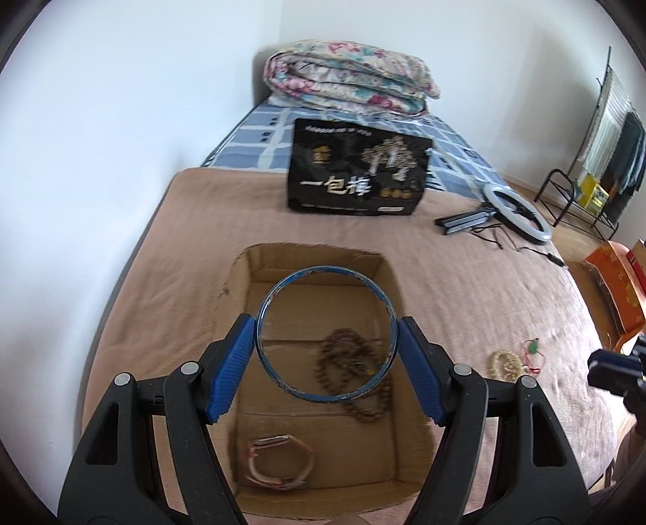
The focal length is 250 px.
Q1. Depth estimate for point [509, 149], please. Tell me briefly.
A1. Its depth is about 54.6 in.

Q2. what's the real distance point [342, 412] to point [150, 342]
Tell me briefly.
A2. It's about 8.7 in.

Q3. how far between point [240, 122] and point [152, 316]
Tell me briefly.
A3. ~29.3 in

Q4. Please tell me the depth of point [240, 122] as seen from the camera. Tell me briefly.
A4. 29.5 in, roughly.

